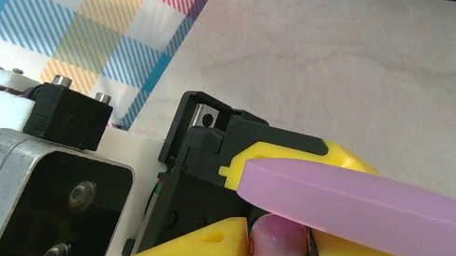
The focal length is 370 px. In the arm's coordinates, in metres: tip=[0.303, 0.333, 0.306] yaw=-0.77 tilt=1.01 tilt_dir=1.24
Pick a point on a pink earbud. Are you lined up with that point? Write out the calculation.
Pink earbud: at (278, 251)
Spot straight below the gripper: (277, 236)
Offset right in the picture ≈ 0.003 m
Offset up in the picture ≈ -0.004 m
Picture right, in the arm's axes = (cos(yaw), sin(yaw)) = (cos(-0.77), sin(-0.77)) = (0.718, -0.696)
Picture up, in the arm's axes = (-sin(yaw), cos(yaw)) = (0.696, 0.718)
Move = offset right × picture right + offset up × picture up = 0.003 × (0.718, -0.696) + (-0.004) × (0.696, 0.718) = (-0.001, -0.005) m
Goal = tip + move = (0.303, 0.333) + (-0.001, -0.005) = (0.302, 0.328) m
Length of the move = √((-0.001)² + (-0.005)²) = 0.005 m
Lined up (within 0.02 m)? 0.005 < 0.02, so yes
